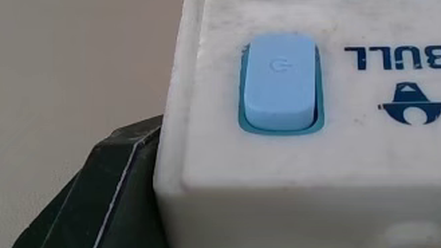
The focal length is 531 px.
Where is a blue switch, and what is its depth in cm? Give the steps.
Location: (278, 82)
Endpoints: (240, 83), (319, 83)
Size in the image = 319 - 240 = 79 px
True size ≈ 1.2 cm
Depth = focal length · true size / size in the image = 531 · 1.2 / 79 = 8.1 cm
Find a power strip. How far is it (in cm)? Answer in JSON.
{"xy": [346, 113], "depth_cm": 8.1}
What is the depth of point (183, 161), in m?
0.075
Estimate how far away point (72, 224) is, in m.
0.063
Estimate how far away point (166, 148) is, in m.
0.077
